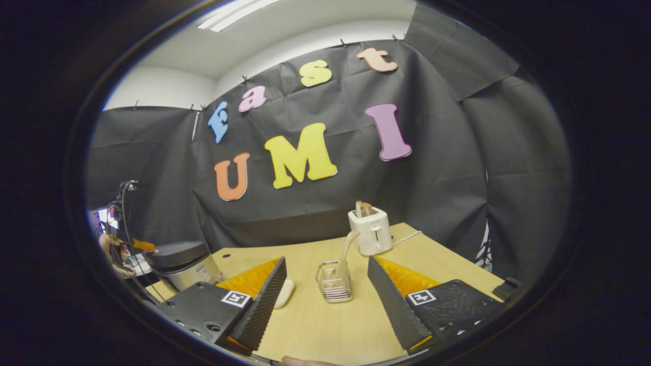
Could you estimate how far pixel (383, 200) is from the camera, in inches? Use a full sentence. -> The camera is separated from pixel (383, 200) by 29.7 inches.
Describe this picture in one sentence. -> A two-jawed gripper reaches over a light wooden table with several items on it, in front of a black cloth backdrop hung with colorful letters.
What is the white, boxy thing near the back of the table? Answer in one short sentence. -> It is a toaster with bread sticking out of the top.
Is pixel (432, 147) set back farther from the camera than the white toaster located at (371, 229)? (Y/N) -> Y
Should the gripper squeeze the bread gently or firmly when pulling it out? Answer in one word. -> Gently
